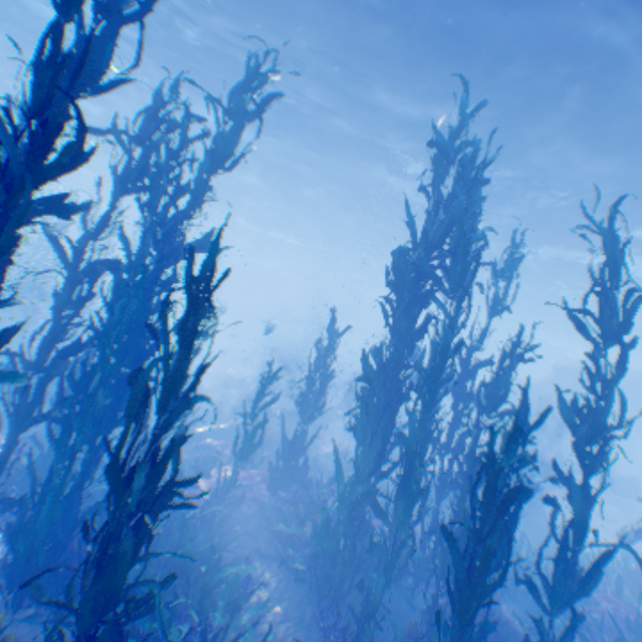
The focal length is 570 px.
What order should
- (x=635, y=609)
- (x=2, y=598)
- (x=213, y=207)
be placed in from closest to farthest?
(x=2, y=598) < (x=635, y=609) < (x=213, y=207)

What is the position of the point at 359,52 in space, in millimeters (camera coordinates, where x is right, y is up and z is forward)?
(1155, 7752, 15812)

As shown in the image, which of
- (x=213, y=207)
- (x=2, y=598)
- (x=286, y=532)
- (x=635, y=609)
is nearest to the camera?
(x=2, y=598)

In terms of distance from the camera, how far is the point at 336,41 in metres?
15.7

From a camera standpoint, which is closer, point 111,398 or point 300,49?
point 111,398

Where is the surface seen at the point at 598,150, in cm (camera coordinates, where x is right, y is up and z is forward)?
(873, 536, 1656)

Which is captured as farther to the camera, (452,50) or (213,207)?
(213,207)

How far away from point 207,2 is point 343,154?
378 inches

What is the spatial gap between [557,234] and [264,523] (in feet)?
68.4

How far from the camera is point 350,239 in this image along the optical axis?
1644 inches

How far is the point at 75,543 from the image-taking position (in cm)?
878

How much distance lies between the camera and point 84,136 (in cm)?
475

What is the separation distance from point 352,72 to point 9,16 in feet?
45.0

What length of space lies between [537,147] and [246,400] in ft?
48.7

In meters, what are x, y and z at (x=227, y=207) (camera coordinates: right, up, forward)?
(-6.89, 8.87, 44.45)

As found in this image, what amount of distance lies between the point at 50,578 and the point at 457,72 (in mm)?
14272

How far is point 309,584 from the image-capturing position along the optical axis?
9458 mm

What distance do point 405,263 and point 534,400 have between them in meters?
29.9

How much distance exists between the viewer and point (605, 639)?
11123 mm

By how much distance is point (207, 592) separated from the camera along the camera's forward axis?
746 cm

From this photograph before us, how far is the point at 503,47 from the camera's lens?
43.3 feet

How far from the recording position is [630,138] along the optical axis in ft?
49.9

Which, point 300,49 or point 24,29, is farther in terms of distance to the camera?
point 24,29
